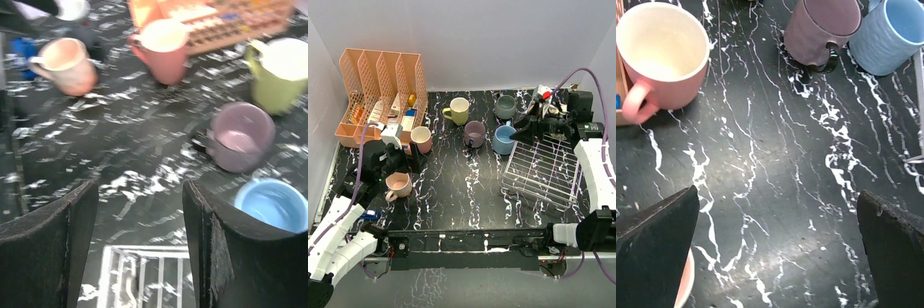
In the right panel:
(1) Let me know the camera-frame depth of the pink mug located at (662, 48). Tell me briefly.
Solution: 30.4cm from the camera.
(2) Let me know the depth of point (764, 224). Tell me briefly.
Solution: 35.1cm from the camera.
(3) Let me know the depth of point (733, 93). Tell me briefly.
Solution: 38.1cm from the camera.
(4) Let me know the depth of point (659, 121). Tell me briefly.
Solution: 34.2cm from the camera.
